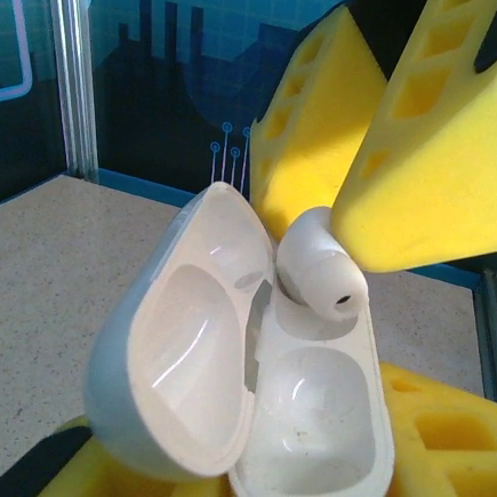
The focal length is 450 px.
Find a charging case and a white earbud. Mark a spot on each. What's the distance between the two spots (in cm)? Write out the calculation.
Charging case: pixel (317, 406), depth ≈ 6.5 cm
White earbud: pixel (321, 269), depth ≈ 7.9 cm
Difference across the image ≈ 1.9 cm
Depth difference = 7.9 − 6.5 = 1.4 cm
Distance = √(difference across the image² + depth difference²) = √(1.9² + 1.4²) = 2.4 cm
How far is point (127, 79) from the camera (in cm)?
73.2
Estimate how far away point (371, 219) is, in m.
0.08
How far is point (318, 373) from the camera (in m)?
0.07
